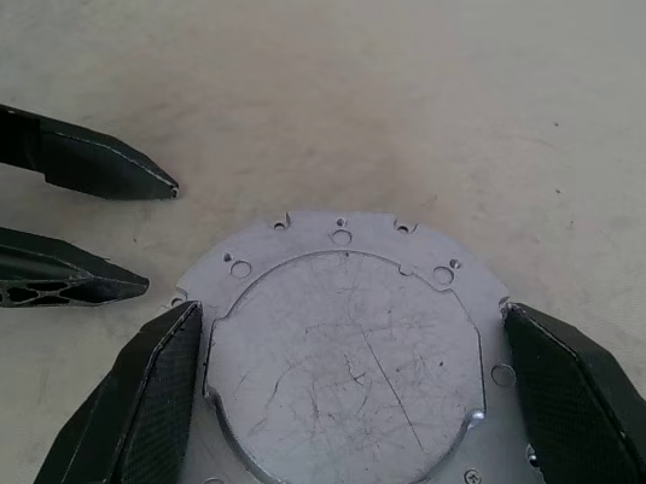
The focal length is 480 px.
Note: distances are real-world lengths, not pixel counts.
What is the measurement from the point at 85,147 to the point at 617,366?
17.2 centimetres

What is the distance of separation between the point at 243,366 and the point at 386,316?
1.25 inches

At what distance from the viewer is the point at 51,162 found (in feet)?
0.573

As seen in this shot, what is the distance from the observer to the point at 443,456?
0.284 ft

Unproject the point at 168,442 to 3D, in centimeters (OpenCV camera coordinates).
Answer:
(-2.5, 3.3, 7.7)

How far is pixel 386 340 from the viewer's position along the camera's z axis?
0.099 m

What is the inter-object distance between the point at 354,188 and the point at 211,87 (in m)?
0.099

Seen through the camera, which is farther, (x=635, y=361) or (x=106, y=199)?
(x=106, y=199)

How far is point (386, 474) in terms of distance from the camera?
0.084 m

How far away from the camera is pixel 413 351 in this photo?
3.85 inches

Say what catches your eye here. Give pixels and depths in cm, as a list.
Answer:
- flat round lid (348,372): 9.5 cm

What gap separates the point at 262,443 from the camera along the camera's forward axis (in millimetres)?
86

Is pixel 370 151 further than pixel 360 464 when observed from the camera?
Yes

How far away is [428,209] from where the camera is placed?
0.180m

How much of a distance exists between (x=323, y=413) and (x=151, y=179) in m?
0.126

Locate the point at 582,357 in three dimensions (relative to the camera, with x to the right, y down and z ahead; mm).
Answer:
(41, 19, 78)

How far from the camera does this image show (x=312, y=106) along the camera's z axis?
0.728 ft

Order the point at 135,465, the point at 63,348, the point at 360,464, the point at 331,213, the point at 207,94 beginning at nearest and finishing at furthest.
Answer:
the point at 135,465, the point at 360,464, the point at 331,213, the point at 63,348, the point at 207,94
